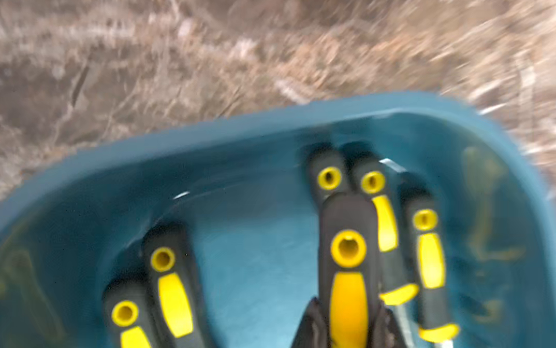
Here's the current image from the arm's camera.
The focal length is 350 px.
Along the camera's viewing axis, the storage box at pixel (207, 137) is 3.7 in out.
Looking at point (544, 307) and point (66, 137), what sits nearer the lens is point (544, 307).
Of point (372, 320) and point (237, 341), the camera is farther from point (237, 341).
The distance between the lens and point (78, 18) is 6.2 in.
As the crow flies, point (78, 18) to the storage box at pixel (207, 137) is 4.1 in.
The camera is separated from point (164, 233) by 5.8 in.
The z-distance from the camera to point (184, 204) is 6.1 in.
